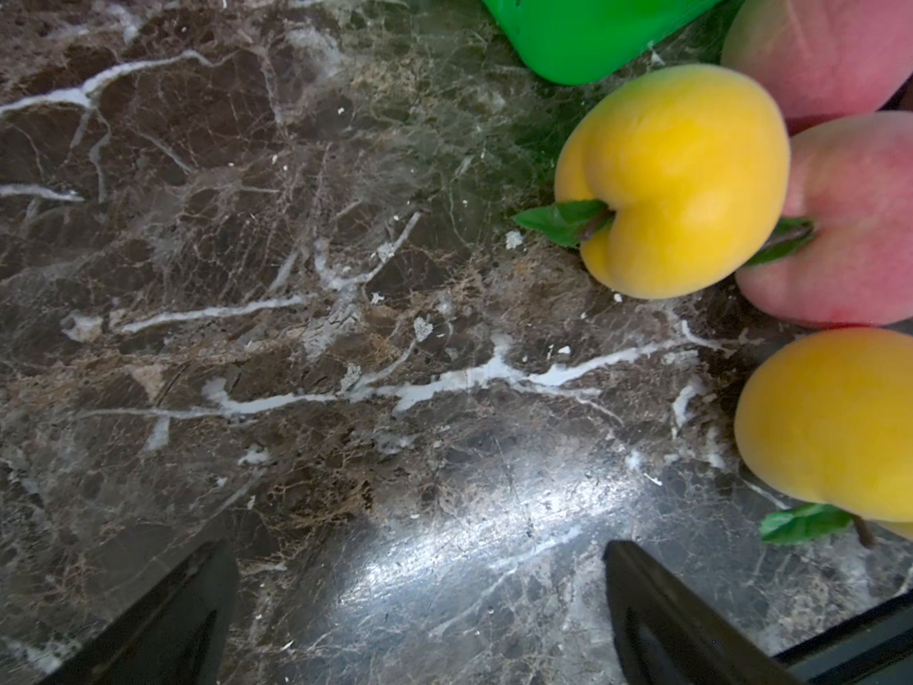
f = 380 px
Is the pink fuzzy peach at 857,255 left or right of the gripper, and by how much?
a. 16.6 cm left b. 16.6 cm right
-> b
Let me know the depth of the pink fuzzy peach at 857,255.
a. 53.8 cm b. 27.9 cm c. 14.5 cm
-> c
